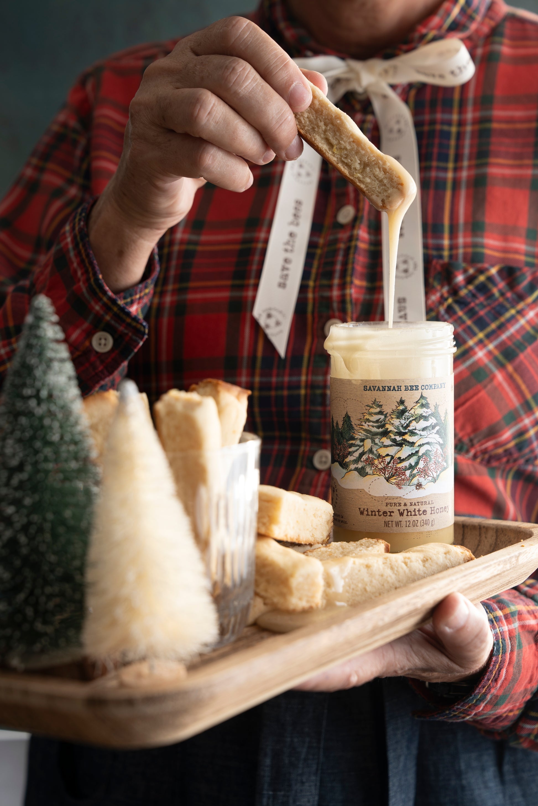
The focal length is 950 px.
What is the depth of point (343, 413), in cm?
58.2
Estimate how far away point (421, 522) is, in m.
0.573
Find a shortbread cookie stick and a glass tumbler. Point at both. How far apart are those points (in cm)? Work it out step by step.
Shortbread cookie stick: at (192, 452), depth ≈ 43.4 cm
Glass tumbler: at (223, 522), depth ≈ 44.6 cm
Gap in the image plane ≈ 3.6 cm
Depth gap = 44.6 - 43.4 = 1.2 cm
Distance = sqrt(gap in the image plane^2 + depth gap^2) = sqrt(3.6^2 + 1.2^2) = 3.8 cm
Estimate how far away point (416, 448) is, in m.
0.564
